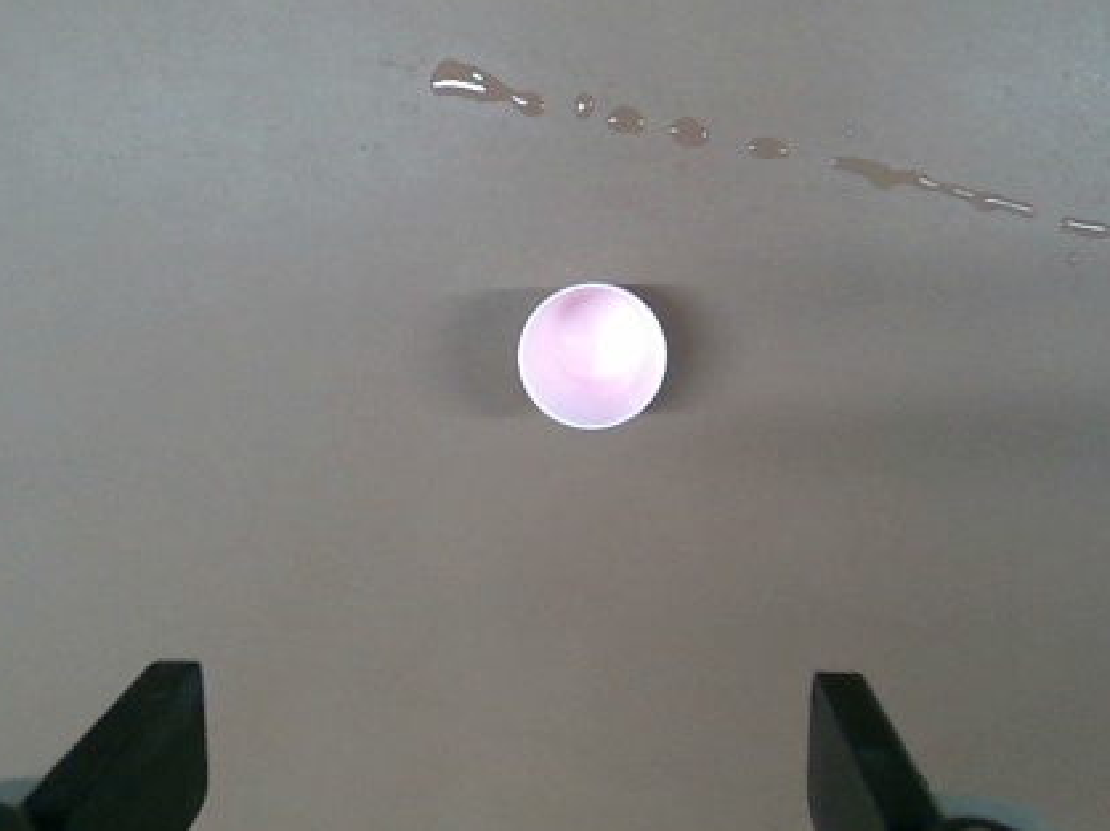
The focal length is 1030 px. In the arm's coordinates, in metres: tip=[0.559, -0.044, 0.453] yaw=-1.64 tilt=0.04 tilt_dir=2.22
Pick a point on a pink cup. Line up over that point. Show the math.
Pink cup: pixel (593, 349)
Where the gripper would land: (579, 360)
Gap right in the picture ≈ 0.009 m
Gap up in the picture ≈ 0.007 m
Picture right, in the arm's axes = (cos(yaw), sin(yaw)) = (cos(-1.64), sin(-1.64)) = (-0.069, -0.998)
Picture up, in the arm's axes = (-sin(yaw), cos(yaw)) = (0.998, -0.069)
Move = gap right · picture right + gap up · picture up = 0.009 · (-0.069, -0.998) + 0.007 · (0.998, -0.069) = (0.006, -0.009) m
New position = tip + move = (0.559, -0.044) + (0.006, -0.009) = (0.565, -0.053) m
Length of the move = √(0.006² + (-0.009)²) = 0.011 m
Lined up already (within 0.02 m)? 0.011 < 0.02, so yes
